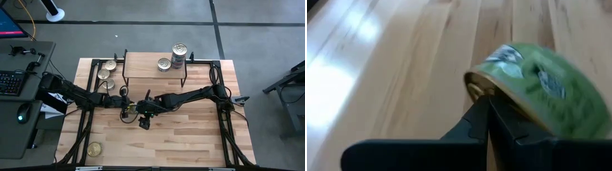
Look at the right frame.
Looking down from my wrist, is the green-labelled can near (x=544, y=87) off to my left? No.
